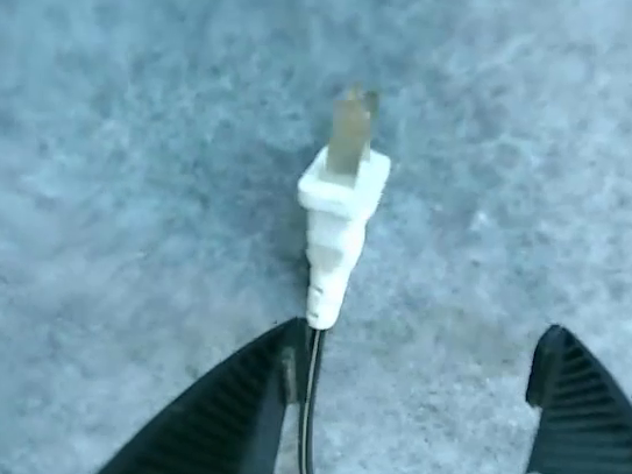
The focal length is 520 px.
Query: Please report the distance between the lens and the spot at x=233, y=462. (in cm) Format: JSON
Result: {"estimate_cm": 8.5}
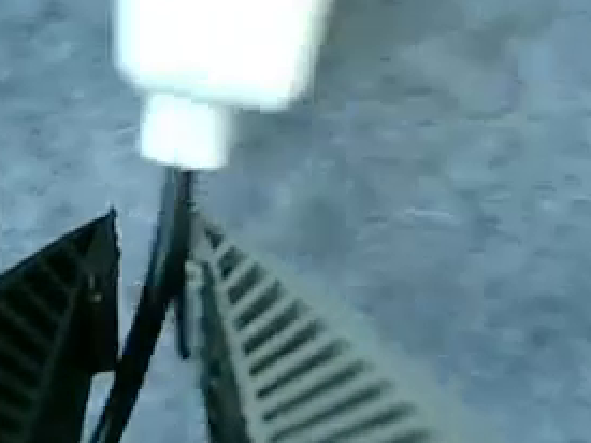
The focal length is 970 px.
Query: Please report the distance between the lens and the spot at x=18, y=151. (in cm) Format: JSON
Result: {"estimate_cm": 17.5}
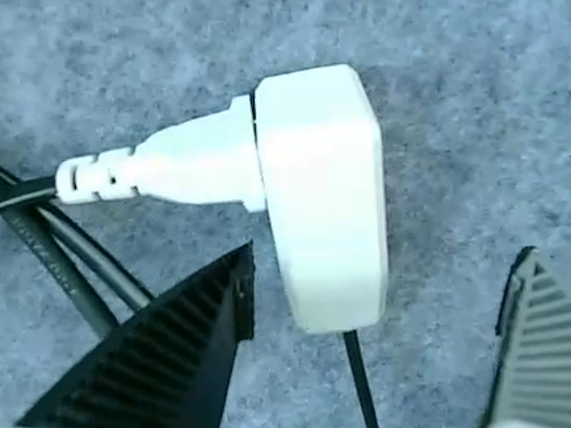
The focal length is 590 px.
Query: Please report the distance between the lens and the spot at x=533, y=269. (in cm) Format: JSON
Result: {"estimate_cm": 11.4}
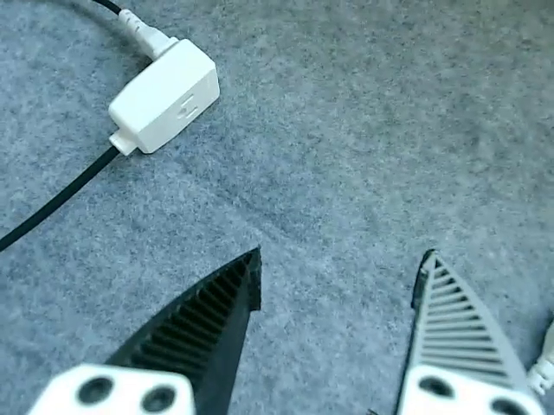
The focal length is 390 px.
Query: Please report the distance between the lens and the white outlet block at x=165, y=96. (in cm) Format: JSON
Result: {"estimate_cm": 16.7}
